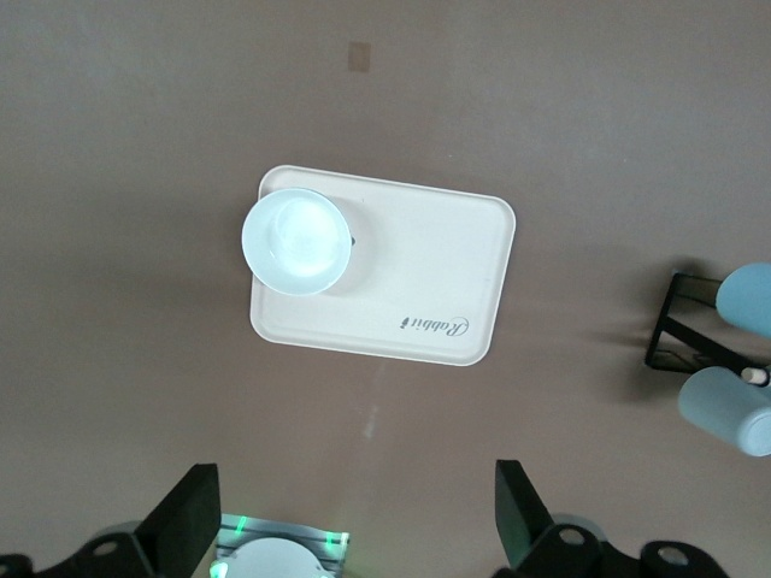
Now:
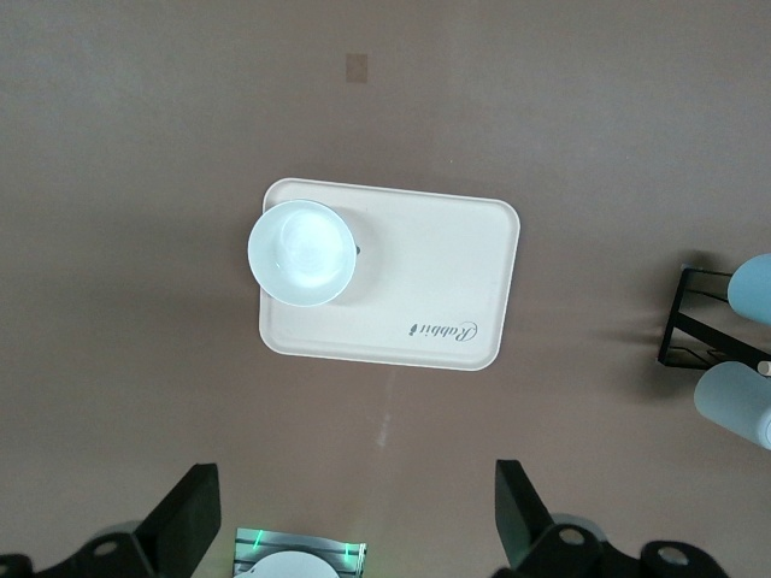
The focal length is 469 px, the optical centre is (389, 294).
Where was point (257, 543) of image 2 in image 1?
[239, 529]
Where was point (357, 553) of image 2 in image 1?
[339, 541]
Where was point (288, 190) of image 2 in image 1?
[285, 178]
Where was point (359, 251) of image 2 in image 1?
[354, 242]
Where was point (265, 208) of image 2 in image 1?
[261, 195]
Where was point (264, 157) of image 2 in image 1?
[261, 142]
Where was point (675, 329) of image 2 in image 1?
[663, 332]
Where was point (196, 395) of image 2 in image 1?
[184, 380]
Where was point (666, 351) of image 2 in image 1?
[653, 353]
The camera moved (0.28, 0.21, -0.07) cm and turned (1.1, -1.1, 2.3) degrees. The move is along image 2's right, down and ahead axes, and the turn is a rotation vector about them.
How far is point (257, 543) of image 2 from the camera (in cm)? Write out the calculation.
Same point in image 1: (239, 529)
Lens distortion: small
With the camera's turn undone = (239, 529) rotated by (-1.1, 1.1, -2.3) degrees = (257, 545)
Parallax in y = 545 - 543 = 2 px, too small to triangulate
Depth by eye: about 68.3 cm
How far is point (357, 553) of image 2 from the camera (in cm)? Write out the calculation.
Same point in image 1: (339, 541)
Lens distortion: small
With the camera's turn undone = (339, 541) rotated by (-1.1, 1.1, -2.3) degrees = (358, 554)
Parallax in x = 358 - 357 = 1 px, too small to triangulate
Depth by eye: about 69.0 cm
